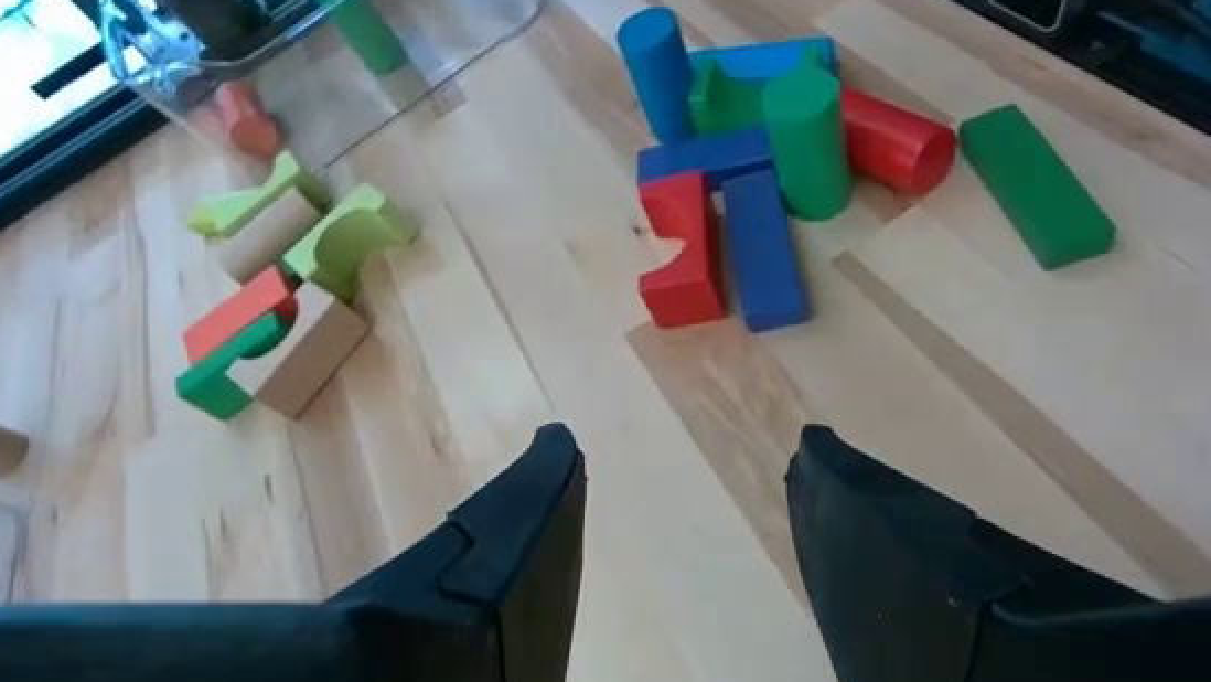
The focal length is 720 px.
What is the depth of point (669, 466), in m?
0.276
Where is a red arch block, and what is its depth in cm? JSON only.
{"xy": [682, 288], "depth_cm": 28.5}
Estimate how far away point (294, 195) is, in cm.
41.0
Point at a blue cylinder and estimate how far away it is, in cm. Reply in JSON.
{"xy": [647, 36], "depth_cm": 32.3}
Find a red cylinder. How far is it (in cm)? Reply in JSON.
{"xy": [903, 144], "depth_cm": 28.6}
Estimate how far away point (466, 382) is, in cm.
33.2
